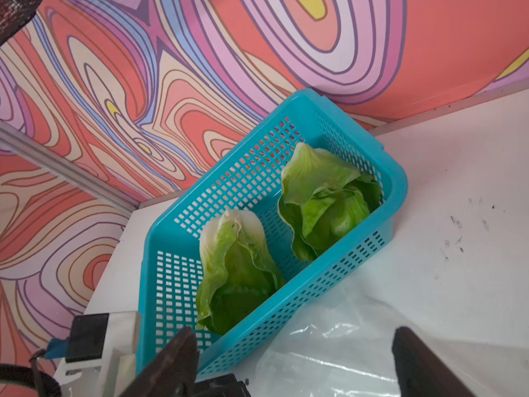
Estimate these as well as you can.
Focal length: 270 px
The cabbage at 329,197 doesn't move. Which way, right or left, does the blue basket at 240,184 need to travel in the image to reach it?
right
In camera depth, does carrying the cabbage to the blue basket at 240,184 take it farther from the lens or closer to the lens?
farther
